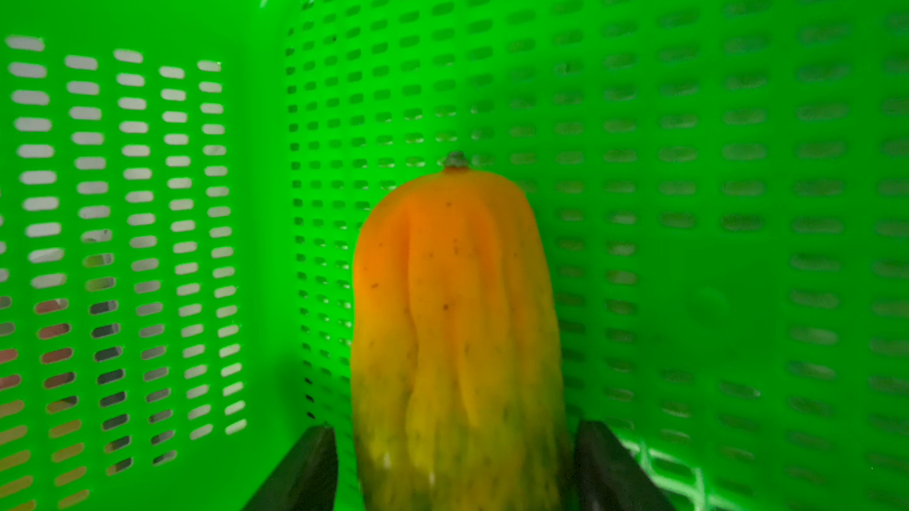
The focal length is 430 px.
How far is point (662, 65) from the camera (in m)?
0.095
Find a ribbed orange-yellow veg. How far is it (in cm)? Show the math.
Location: (455, 326)
Opposite edges: (351, 386), (561, 368)
Span in the image = √((561 - 351)² + (386 - 368)²) = 211 px
Physical span ≈ 4.4 cm
Distance from the camera = focal length × physical span / span in the image = 430 × 4.4 / 211 = 9.0 cm
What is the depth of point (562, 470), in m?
0.085
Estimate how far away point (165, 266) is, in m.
0.153
